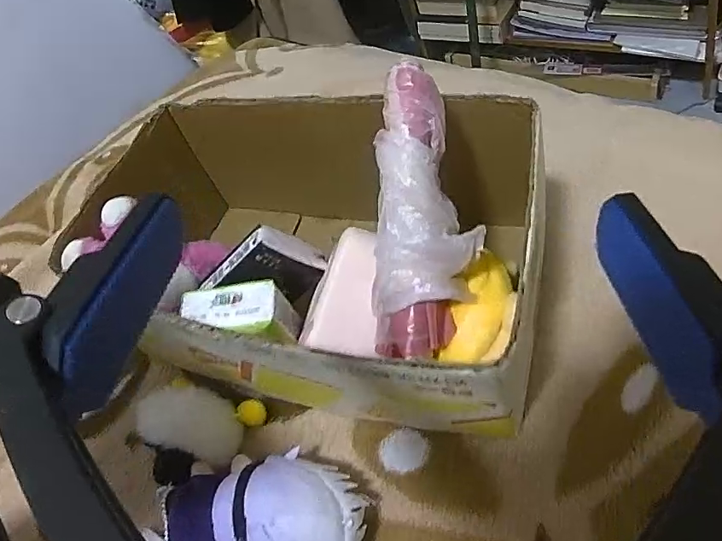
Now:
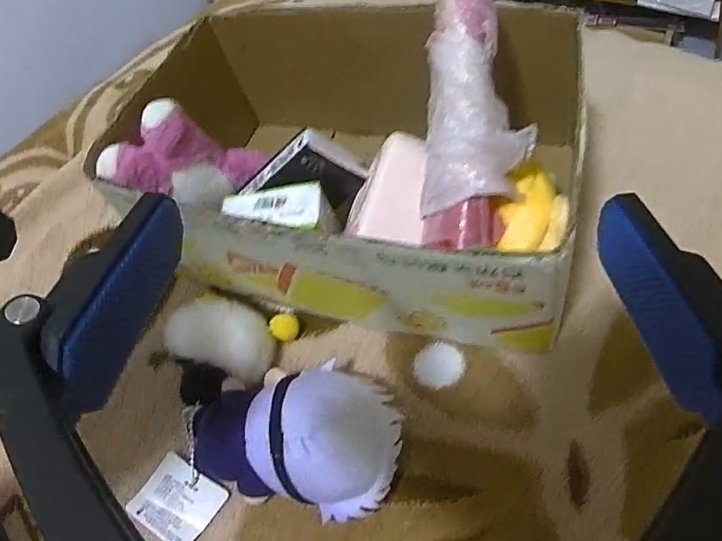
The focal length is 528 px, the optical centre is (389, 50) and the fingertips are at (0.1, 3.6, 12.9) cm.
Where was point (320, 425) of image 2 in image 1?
[284, 511]
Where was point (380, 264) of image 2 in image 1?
[326, 369]
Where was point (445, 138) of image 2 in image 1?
[389, 244]
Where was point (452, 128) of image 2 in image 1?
[395, 235]
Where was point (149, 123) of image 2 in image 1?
[109, 220]
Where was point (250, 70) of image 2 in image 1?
[213, 158]
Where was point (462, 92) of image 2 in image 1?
[405, 197]
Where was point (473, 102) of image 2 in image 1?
[416, 207]
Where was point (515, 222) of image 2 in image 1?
[465, 323]
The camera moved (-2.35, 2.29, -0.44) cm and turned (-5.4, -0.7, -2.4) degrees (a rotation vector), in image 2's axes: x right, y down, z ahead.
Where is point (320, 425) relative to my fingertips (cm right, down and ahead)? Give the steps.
Same point in image 1: (284, 511)
Lens distortion: too large to triangulate
Depth ≈ 18.0 cm
Right of the camera ≈ -2.9 cm
Down from the camera ≈ 15.8 cm
From the fingertips = (right, down, depth) - fingertips = (-2.9, 15.8, 18.0) - (0.1, 3.6, 12.9) = (-3.0, 12.2, 5.1) cm
If I closed now, would that point be between the fingertips? no
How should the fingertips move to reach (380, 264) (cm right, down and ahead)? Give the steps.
Same point in image 1: (326, 369)
Lens distortion: too large to triangulate
Depth ≈ 19.4 cm
Right of the camera ≈ -0.4 cm
Down from the camera ≈ 8.3 cm
From the fingertips = (right, down, depth) - fingertips = (-0.4, 8.3, 19.4) - (0.1, 3.6, 12.9) = (-0.5, 4.7, 6.5) cm
If I closed now, would that point be between the fingertips? no
